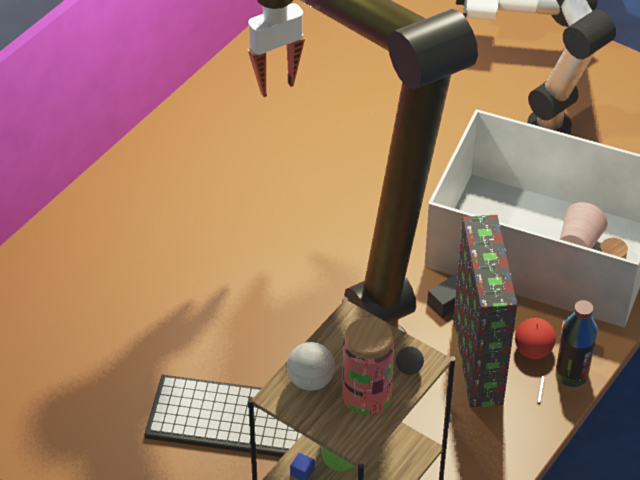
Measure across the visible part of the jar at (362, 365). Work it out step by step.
True size ≈ 6.6 cm
Opposite edges: (343, 365), (392, 366)
Size in the image = sqrt((392 - 343)^2 + (366 - 365)^2) = 49 px
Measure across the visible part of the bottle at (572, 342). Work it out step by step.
True size ≈ 5.8 cm
Opposite edges: (560, 340), (594, 346)
Size in the image = sqrt((594 - 560)^2 + (346 - 340)^2) = 35 px
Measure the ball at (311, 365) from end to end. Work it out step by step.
True size ≈ 6.5 cm
Opposite edges: (294, 383), (327, 350)
Size in the image = sqrt((327 - 294)^2 + (383 - 350)^2) = 47 px
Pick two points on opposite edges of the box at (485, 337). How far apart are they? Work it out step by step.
True size ≈ 32.9 cm
Opposite edges: (485, 215), (485, 405)
Size in the image = 405 - 215 = 190 px
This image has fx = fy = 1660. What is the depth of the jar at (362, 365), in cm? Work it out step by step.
Distance from the camera = focal length * true size / size in the image = 1660 * 6.6 / 49 = 223.6 cm
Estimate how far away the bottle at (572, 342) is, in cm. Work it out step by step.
Distance from the camera = focal length * true size / size in the image = 1660 * 5.8 / 35 = 275.1 cm
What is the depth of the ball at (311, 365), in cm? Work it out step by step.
Distance from the camera = focal length * true size / size in the image = 1660 * 6.5 / 47 = 229.6 cm
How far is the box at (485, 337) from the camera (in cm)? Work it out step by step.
Distance from the camera = focal length * true size / size in the image = 1660 * 32.9 / 190 = 287.4 cm
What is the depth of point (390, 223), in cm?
257.7
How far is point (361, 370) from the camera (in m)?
2.218
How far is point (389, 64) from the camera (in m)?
3.438
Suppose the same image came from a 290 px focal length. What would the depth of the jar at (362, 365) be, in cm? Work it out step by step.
Distance from the camera = focal length * true size / size in the image = 290 * 6.6 / 49 = 39.1 cm
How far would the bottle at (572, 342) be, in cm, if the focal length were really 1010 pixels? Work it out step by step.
Distance from the camera = focal length * true size / size in the image = 1010 * 5.8 / 35 = 167.4 cm
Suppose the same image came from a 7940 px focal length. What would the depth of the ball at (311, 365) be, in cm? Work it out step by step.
Distance from the camera = focal length * true size / size in the image = 7940 * 6.5 / 47 = 1098.1 cm
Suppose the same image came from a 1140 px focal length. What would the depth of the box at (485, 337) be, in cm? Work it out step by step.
Distance from the camera = focal length * true size / size in the image = 1140 * 32.9 / 190 = 197.4 cm
